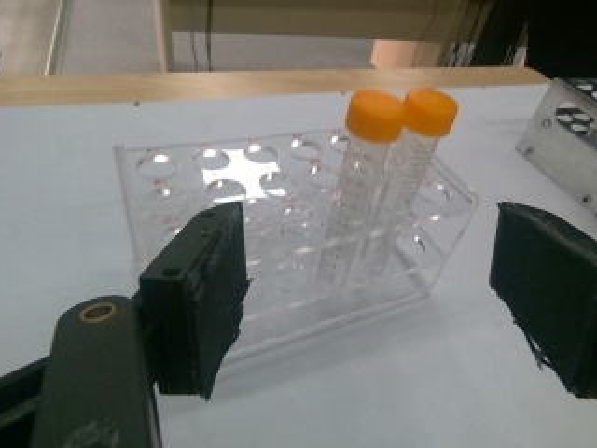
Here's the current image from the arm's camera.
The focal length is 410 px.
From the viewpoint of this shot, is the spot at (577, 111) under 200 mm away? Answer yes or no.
No
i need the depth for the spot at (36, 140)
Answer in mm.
Estimated at 298 mm.
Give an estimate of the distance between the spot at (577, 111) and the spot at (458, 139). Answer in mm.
Straight line: 101 mm.
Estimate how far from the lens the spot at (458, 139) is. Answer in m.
0.38 m from the camera.
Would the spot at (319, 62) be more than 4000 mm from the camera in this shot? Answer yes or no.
No
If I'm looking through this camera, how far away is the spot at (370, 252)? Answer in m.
Its depth is about 0.19 m.
